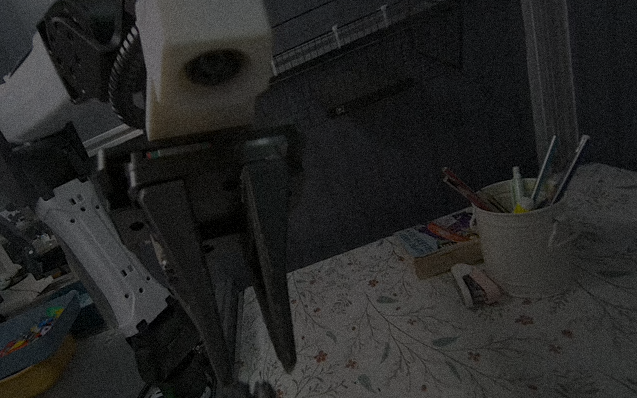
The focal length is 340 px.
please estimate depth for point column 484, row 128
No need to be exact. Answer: Roughly 775 millimeters.
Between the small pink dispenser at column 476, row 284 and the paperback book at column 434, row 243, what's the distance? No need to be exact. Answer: Roughly 111 millimeters.
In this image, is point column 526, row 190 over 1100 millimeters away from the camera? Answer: No.
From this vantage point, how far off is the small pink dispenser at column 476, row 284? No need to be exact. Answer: Roughly 493 millimeters.
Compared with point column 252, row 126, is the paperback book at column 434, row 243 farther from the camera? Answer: Yes.
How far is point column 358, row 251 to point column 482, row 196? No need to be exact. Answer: Roughly 279 millimeters.
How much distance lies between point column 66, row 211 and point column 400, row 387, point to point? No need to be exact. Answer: Roughly 440 millimeters.
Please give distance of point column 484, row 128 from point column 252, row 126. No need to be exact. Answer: Roughly 717 millimeters.
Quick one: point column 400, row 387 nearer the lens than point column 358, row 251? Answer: Yes.
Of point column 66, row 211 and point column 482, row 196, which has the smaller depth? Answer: Point column 66, row 211.
